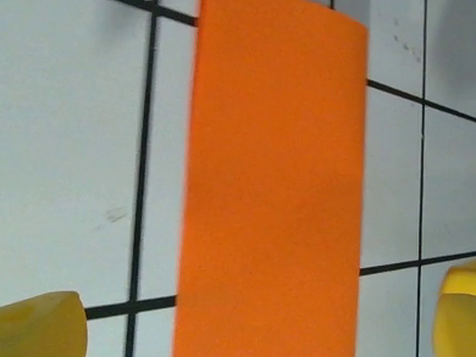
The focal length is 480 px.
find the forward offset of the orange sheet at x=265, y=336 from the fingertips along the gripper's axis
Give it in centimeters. 7.3 cm
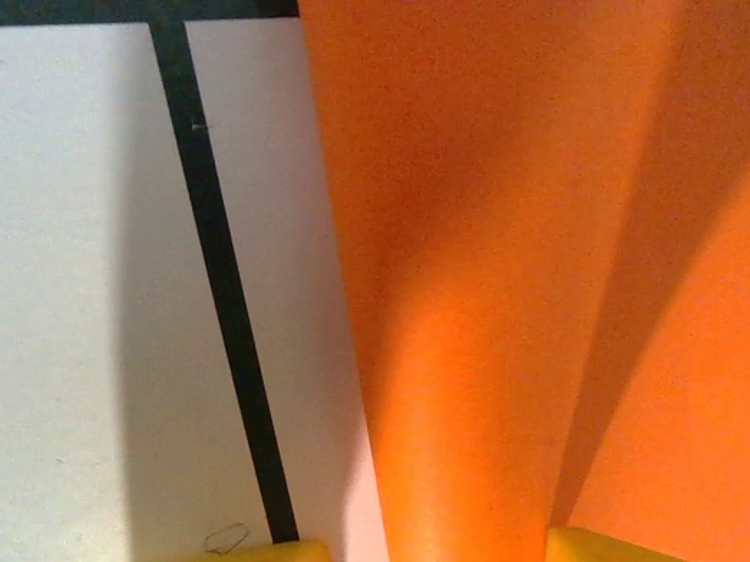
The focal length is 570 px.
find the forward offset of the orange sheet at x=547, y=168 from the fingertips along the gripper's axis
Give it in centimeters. 1.9 cm
